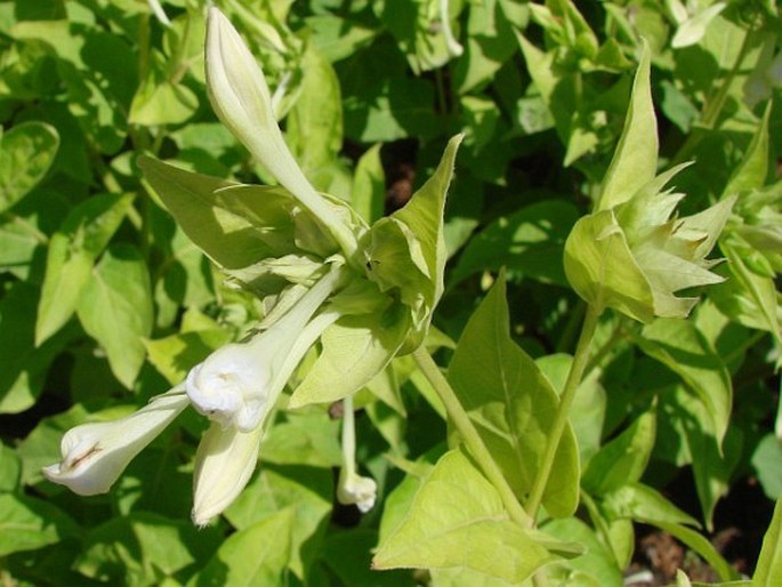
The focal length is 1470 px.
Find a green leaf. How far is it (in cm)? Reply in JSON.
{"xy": [512, 404], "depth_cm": 35.0}
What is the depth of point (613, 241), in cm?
28.4
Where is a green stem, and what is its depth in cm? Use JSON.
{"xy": [564, 408], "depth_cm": 31.8}
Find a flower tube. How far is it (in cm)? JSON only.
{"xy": [260, 121], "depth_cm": 26.5}
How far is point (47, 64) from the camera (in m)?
0.454
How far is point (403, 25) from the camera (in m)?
0.458
